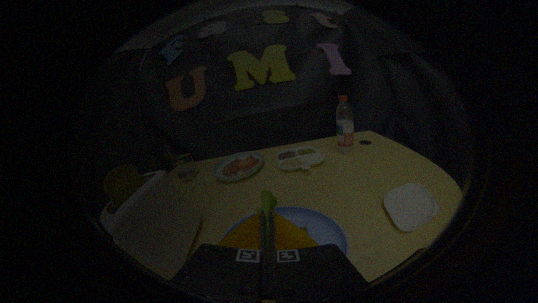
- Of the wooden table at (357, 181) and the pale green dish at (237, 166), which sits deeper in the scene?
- the pale green dish
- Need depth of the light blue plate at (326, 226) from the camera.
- approximately 178mm
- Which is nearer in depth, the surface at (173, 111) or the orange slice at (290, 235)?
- the orange slice at (290, 235)
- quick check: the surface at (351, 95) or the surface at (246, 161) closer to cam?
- the surface at (246, 161)
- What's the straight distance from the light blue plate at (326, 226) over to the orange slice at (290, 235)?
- approximately 131mm
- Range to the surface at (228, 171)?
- approximately 483mm
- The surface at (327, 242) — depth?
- approximately 148mm
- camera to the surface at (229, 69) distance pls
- approximately 615mm
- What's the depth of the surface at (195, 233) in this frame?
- approximately 193mm
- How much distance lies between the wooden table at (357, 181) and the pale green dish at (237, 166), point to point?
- approximately 410mm
